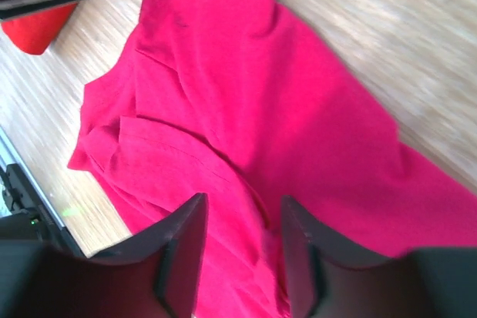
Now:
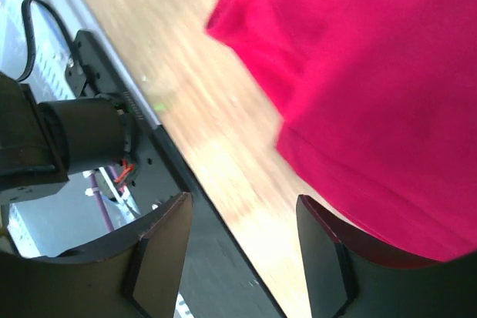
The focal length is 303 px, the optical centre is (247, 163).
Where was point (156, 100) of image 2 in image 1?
[60, 209]
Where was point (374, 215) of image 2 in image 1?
hidden
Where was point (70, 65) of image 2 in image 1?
[4, 189]
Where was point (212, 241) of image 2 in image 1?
hidden
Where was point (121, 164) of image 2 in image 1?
hidden
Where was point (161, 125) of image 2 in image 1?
[65, 226]
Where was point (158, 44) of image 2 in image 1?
[55, 172]
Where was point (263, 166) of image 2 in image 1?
hidden
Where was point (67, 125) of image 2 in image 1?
out of view
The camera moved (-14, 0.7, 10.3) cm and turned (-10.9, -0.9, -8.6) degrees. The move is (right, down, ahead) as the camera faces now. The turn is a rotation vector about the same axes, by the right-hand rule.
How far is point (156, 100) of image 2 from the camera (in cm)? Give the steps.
Same point in image 1: (60, 209)
Lens distortion: small
Without the rotation = (60, 209) rotated by (10.9, 0.9, 8.6) degrees = (66, 123)
Shift in x = 66 - 156 = -90 px
Pixels from centre = 66 - 247 = -181 px
Depth = (focal length * move right - pixels from centre * move ahead) / shift = (303 * (-14) - (-181) * 10.3) / (-90) = (-4242 - (-1864.3)) / (-90) = -2377.7 / (-90) = 26.4 cm
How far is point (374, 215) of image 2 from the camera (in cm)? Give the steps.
Same point in image 1: hidden, so can't triangulate
Depth ≈ 16.7 cm
